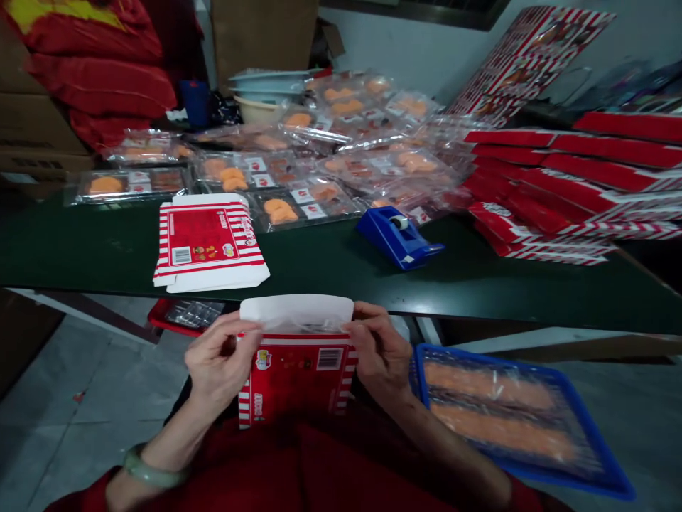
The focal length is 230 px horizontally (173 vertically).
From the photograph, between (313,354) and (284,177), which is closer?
(313,354)

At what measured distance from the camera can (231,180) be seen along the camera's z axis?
0.456 metres

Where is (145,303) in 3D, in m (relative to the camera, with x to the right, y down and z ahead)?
(-0.908, 0.295, 0.869)

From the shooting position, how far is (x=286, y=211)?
441mm

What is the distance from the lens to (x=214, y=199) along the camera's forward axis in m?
0.405

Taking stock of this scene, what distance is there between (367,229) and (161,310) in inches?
33.51

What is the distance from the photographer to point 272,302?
0.238 meters

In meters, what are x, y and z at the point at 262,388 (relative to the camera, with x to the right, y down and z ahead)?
(-0.086, 0.198, 0.238)

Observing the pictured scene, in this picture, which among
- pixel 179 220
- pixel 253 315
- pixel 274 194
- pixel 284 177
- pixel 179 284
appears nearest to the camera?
pixel 253 315

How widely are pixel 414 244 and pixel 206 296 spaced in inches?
13.72

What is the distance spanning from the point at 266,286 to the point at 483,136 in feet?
1.830

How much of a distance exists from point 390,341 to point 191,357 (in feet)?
0.614

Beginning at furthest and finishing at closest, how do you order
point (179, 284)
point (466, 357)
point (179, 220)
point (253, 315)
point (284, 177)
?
point (466, 357), point (284, 177), point (179, 220), point (179, 284), point (253, 315)

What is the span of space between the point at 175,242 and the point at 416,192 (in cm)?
49.0

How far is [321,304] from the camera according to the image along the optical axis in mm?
255

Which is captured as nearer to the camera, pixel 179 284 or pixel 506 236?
pixel 179 284

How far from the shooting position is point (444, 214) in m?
0.584

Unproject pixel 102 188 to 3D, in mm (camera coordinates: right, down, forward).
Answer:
(-470, -182, 351)

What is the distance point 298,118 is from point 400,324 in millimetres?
965

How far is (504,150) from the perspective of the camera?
0.511 meters

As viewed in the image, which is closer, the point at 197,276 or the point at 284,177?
the point at 197,276

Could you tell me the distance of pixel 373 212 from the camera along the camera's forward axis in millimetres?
444

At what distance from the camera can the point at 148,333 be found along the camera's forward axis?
66.8cm
